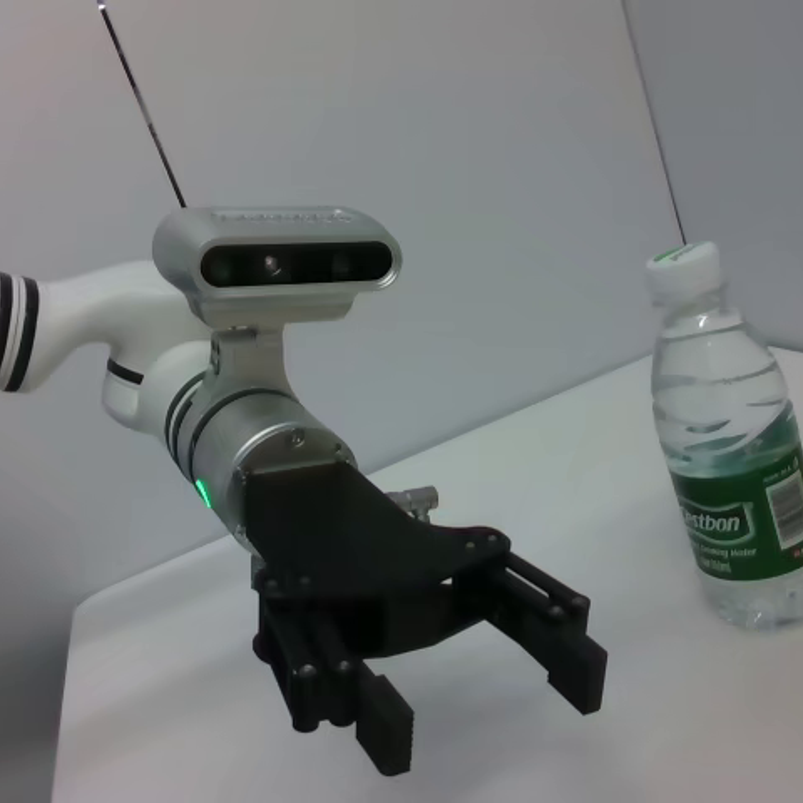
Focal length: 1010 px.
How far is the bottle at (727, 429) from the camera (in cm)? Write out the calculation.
Actual size ≈ 17.9 cm
Edges: (677, 250), (781, 624)
Size in the image = √((781 − 677)² + (624 − 250)²) = 388 px
Depth = focal length × actual size / size in the image = 1010 × 17.9 / 388 = 46.6 cm
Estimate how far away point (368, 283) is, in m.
0.41
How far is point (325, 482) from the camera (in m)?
0.39
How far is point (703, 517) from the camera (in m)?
0.46
